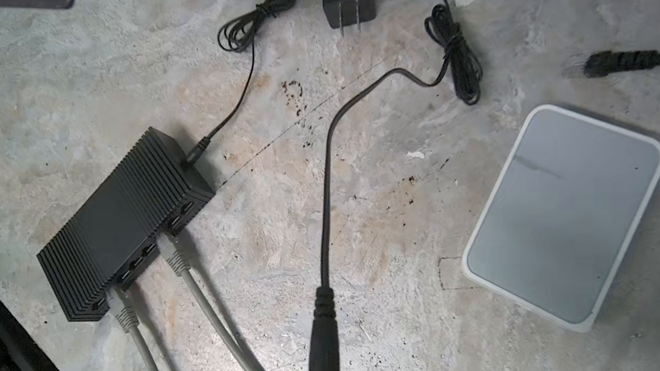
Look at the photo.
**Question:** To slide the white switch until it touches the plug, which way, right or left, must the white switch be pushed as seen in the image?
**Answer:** left

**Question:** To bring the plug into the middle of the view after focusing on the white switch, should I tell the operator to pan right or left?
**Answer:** left

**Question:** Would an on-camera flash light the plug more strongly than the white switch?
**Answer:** yes

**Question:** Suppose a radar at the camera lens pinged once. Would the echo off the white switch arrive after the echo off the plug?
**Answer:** yes

